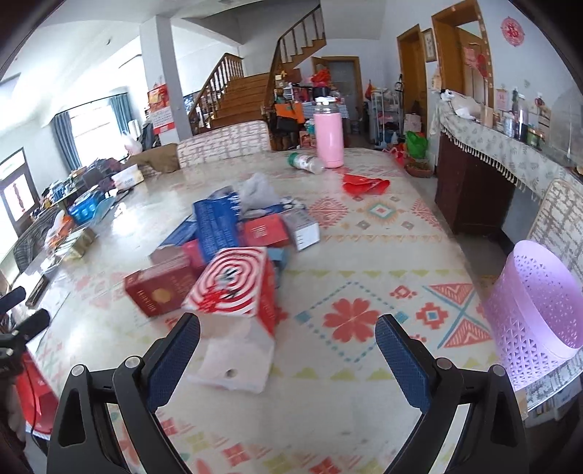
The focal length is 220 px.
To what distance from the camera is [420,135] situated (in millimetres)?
2313

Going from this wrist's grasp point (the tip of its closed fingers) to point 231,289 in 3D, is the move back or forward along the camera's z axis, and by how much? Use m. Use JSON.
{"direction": "forward", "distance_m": 0.047}

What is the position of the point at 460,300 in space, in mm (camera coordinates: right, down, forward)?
(191, 54, 190)

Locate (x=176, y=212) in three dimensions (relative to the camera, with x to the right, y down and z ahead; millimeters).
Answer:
(-258, -90, 469)

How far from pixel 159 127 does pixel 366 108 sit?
11.783ft

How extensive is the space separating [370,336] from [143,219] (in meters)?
0.561

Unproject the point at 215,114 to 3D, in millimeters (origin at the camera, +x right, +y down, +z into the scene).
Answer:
(-1362, -2597, 3514)

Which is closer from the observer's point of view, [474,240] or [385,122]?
[474,240]

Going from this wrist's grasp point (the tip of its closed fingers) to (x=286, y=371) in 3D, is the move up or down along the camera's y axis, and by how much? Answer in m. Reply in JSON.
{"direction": "down", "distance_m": 0.066}

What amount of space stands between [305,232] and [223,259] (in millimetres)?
119

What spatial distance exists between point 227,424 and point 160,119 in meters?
3.285

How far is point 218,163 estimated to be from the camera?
755 mm

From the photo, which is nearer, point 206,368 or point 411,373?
point 411,373

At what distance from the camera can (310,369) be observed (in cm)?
17.0

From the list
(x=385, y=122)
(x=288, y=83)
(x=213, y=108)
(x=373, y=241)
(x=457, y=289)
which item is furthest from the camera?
(x=213, y=108)

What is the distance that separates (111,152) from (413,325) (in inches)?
247.82

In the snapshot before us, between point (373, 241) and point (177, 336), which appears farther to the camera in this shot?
point (373, 241)

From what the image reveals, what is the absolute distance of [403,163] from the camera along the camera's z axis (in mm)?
2345

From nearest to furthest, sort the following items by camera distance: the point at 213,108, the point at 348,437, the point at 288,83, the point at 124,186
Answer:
the point at 348,437 → the point at 124,186 → the point at 288,83 → the point at 213,108

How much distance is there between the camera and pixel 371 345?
177 millimetres

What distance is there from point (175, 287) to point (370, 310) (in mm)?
207

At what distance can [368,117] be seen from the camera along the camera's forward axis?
3488mm

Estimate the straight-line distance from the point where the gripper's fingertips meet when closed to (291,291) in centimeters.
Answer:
11.5

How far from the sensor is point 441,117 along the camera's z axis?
1.098 m

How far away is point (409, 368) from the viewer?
66 mm

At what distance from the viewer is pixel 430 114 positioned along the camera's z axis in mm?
2065

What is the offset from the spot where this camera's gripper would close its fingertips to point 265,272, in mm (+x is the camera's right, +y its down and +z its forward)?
(-21, -18, 68)
